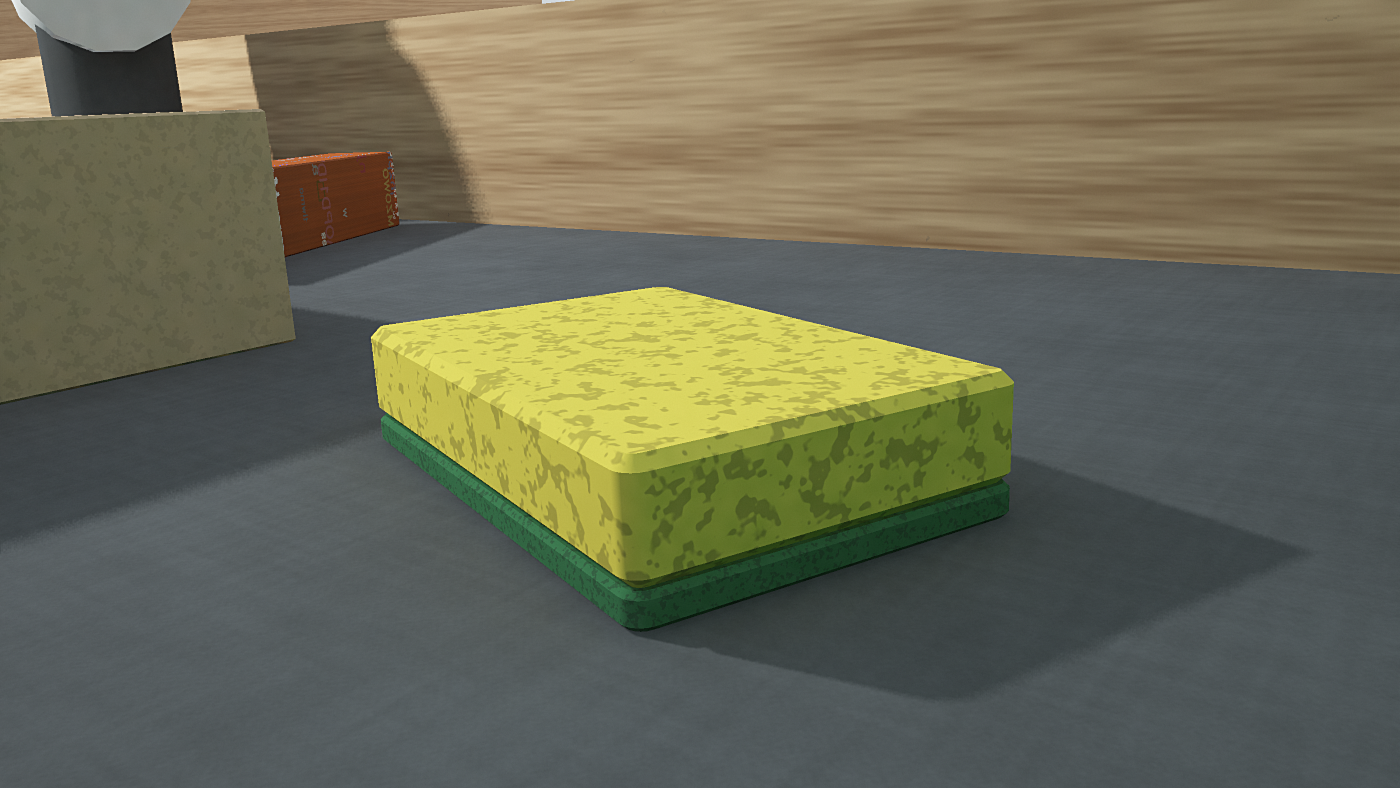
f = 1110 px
<question>Camera distance of the point at [165, 241] (cm)? Format: JSON</question>
<answer>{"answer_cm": 30.9}</answer>
<question>depth from camera for the sponge at [693, 442]
Use cm. Format: JSON</question>
<answer>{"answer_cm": 14.9}</answer>
<question>Along the viewing direction, how far away is the point at [583, 668] (cm)? Format: JSON</question>
<answer>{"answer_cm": 14.2}</answer>
<question>What depth does the camera see the point at [783, 288] at (cm)? Format: JSON</question>
<answer>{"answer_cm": 40.5}</answer>
<question>Say the depth of the point at [505, 452]. Use cm. Format: JSON</question>
<answer>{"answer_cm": 17.7}</answer>
<question>Estimate how far from the lens the point at [87, 107] is. Use cm. Format: JSON</question>
<answer>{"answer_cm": 68.7}</answer>
<question>So which is further, the point at [654, 213] or the point at [889, 368]? Format: JSON</question>
<answer>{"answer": "point at [654, 213]"}</answer>
